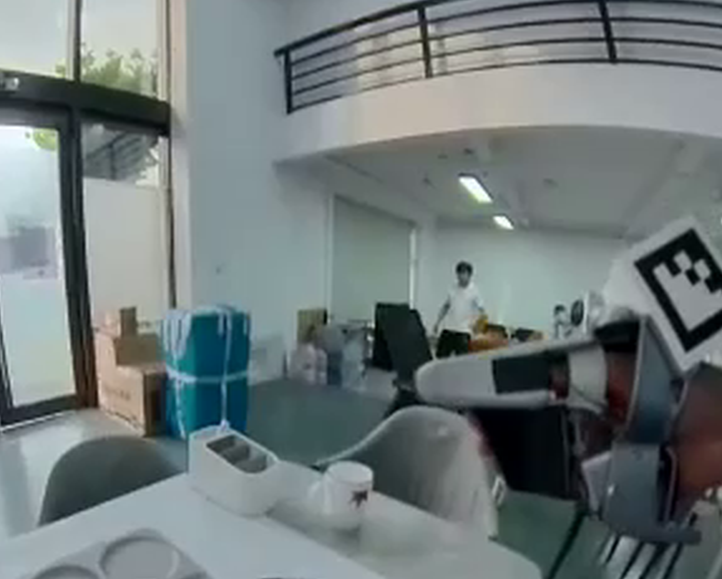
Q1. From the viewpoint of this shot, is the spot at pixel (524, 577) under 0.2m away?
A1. no

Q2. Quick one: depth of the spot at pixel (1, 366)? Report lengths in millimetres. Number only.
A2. 1783

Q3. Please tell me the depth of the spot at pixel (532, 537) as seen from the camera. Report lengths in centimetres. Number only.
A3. 184.3

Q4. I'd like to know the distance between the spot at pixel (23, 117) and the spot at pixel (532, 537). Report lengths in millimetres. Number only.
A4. 4121

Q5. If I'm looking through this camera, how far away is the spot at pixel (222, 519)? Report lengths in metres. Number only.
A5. 0.507

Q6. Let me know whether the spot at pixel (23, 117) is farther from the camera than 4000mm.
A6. no

